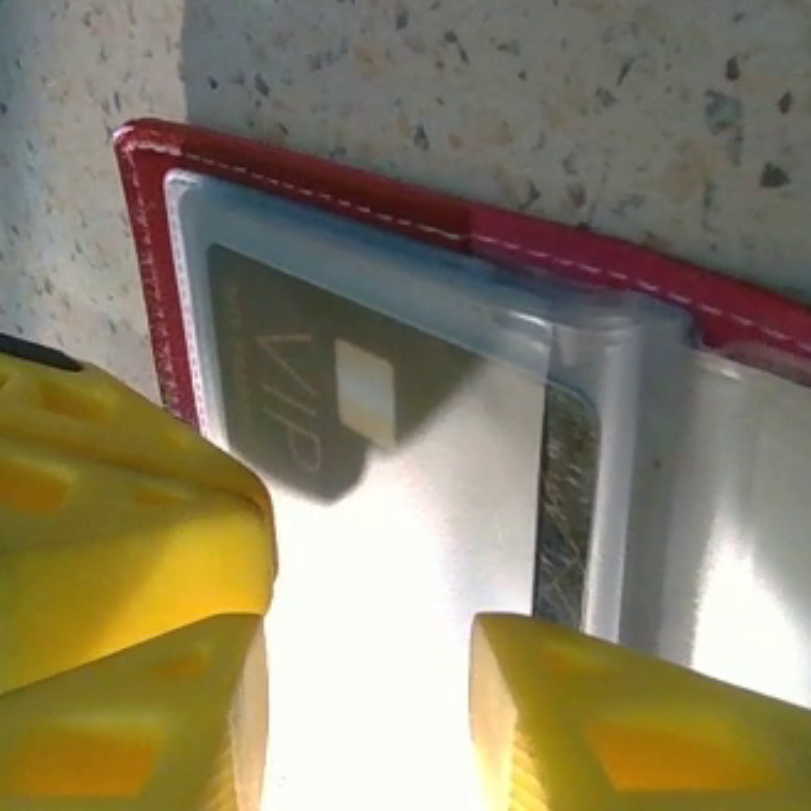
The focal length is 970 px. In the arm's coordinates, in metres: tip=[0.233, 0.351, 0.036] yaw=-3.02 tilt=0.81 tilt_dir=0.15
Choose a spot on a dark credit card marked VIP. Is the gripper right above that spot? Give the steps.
Dark credit card marked VIP: at (375, 442)
Spot straight below the gripper: (495, 565)
Gap right in the picture ≈ -0.018 m
Gap up in the picture ≈ 0.007 m
Picture right, in the arm's axes = (cos(yaw), sin(yaw)) = (cos(-3.02), sin(-3.02)) = (-0.993, -0.121)
Picture up, in the arm's axes = (-sin(yaw), cos(yaw)) = (0.121, -0.993)
Move = gap right × picture right + gap up × picture up = -0.018 × (-0.993, -0.121) + 0.007 × (0.121, -0.993) = (0.019, -0.005) m
Goal = tip + move = (0.233, 0.351) + (0.019, -0.005) = (0.252, 0.346) m
Length of the move = √(0.019² + (-0.005)²) = 0.01965 m
Lined up (within 0.02 m)? 0.01965 < 0.02, so yes
